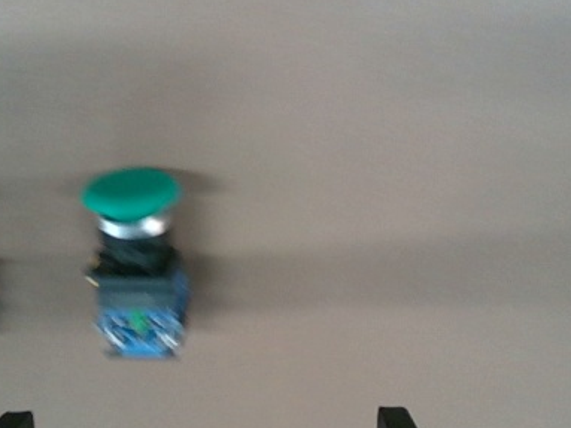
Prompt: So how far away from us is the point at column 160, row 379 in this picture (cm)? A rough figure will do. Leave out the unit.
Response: 29

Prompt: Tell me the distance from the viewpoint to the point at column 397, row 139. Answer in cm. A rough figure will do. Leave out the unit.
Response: 25

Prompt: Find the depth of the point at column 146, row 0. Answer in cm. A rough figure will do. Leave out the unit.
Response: 22

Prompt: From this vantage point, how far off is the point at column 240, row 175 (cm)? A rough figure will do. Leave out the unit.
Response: 25

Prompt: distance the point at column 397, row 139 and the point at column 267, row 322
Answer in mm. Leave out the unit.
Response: 104

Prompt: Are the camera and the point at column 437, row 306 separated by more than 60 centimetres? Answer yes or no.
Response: no

